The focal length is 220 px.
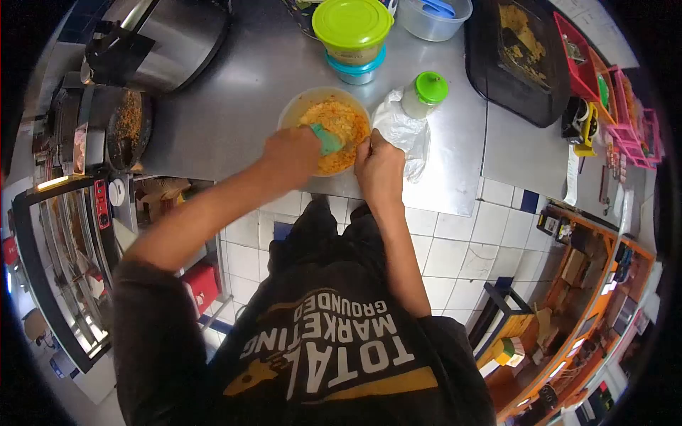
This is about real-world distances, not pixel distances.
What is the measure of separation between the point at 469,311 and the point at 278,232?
5.084 ft

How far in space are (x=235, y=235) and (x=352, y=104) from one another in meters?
1.307

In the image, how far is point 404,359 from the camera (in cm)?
21.1

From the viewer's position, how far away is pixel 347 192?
0.511 metres

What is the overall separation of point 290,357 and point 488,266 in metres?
1.577

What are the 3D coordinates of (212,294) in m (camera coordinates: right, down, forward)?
(-0.889, 0.597, 1.327)

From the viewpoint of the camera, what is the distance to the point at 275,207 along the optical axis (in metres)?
1.348

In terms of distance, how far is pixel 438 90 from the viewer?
292 mm

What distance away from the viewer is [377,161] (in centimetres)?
30.4

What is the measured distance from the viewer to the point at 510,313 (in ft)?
3.210

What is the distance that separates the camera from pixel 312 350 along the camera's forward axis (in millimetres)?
202

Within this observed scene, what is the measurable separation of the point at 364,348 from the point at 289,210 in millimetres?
1180

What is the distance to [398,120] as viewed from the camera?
44.3 centimetres

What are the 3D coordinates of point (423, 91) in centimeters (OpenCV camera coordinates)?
(14.4, -19.9, 29.9)

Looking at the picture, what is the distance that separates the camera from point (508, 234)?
118.4 cm

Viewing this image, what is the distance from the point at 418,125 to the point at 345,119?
0.546 ft

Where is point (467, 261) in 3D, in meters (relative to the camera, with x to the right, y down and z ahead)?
(0.904, 0.335, 1.285)

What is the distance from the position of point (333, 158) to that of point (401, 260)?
0.257 metres
